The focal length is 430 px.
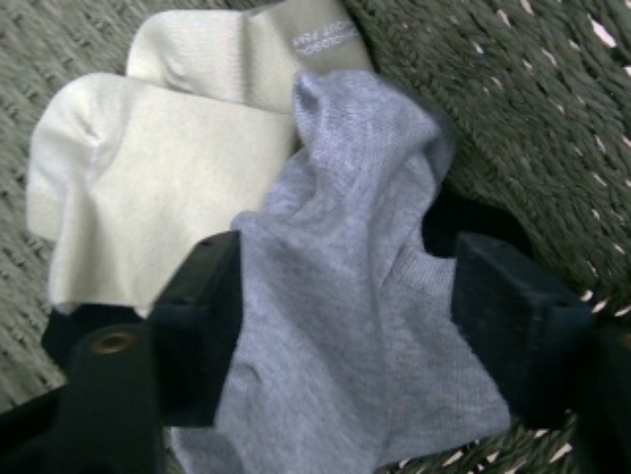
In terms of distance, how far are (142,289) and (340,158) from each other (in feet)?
0.28

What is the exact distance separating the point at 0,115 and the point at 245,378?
0.15m

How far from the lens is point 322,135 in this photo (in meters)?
0.12

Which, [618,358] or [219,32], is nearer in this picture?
[618,358]

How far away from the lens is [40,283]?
0.600 feet

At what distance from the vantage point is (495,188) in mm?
178

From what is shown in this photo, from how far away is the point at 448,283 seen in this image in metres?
0.14

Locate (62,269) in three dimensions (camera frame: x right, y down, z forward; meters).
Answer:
(-0.083, 0.011, 0.138)

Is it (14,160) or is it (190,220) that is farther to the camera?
(14,160)

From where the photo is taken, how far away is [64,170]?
0.499 ft

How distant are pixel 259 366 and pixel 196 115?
0.09m

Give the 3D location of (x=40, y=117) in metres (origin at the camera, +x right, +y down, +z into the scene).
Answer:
(-0.115, -0.050, 0.176)

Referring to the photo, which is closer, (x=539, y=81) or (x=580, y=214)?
(x=539, y=81)

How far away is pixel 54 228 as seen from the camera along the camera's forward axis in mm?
161

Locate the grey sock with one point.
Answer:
(357, 326)

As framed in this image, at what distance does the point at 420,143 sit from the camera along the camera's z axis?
0.13 m

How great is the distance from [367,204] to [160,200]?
0.243 ft

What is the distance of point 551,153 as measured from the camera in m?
0.14

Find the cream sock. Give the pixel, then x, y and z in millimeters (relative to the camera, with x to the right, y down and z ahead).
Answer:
(160,166), at (-54, -24, 148)
